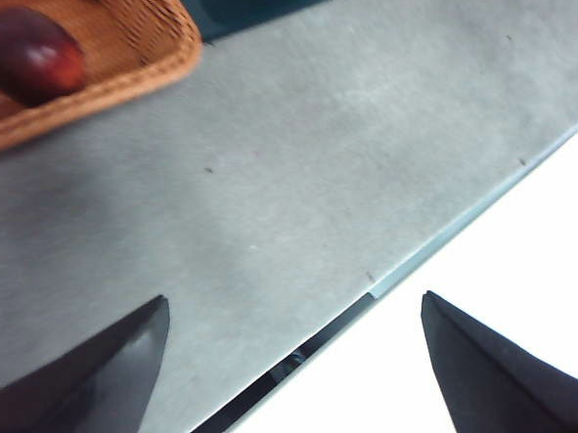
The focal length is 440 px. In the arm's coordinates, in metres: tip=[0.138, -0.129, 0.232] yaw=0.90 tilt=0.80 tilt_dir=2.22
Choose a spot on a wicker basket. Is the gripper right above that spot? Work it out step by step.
Wicker basket: pixel (138, 37)
Where the gripper would land: (223, 360)
Offset right in the image ≈ -0.086 m
Offset up in the image ≈ 0.236 m
Image right, in the arm's axes = (cos(yaw), sin(yaw)) = (cos(0.90), sin(0.90)) = (0.622, 0.783)
Image up, in the arm's axes = (-sin(yaw), cos(yaw)) = (-0.783, 0.622)
Move = offset right * image right + offset up * image up = -0.086 * (0.622, 0.783) + 0.236 * (-0.783, 0.622) = (-0.238, 0.079) m
Goal = tip + move = (0.138, -0.129) + (-0.238, 0.079) = (-0.100, -0.050) m
Length of the move = sqrt((-0.238)^2 + 0.079^2) = 0.251 m
Lined up (within 0.02 m)? 0.251 >= 0.02, so no
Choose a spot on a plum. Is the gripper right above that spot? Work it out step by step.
Plum: pixel (31, 59)
Where the gripper would land: (223, 360)
Offset right in the image ≈ -0.138 m
Offset up in the image ≈ 0.171 m
Image right, in the arm's axes = (cos(yaw), sin(yaw)) = (cos(0.90), sin(0.90)) = (0.622, 0.783)
Image up, in the arm's axes = (-sin(yaw), cos(yaw)) = (-0.783, 0.622)
Move = offset right * image right + offset up * image up = -0.138 * (0.622, 0.783) + 0.171 * (-0.783, 0.622) = (-0.220, -0.002) m
Goal = tip + move = (0.138, -0.129) + (-0.220, -0.002) = (-0.082, -0.131) m
Length of the move = sqrt((-0.220)^2 + (-0.002)^2) = 0.220 m
Lined up (within 0.02 m)? 0.220 >= 0.02, so no
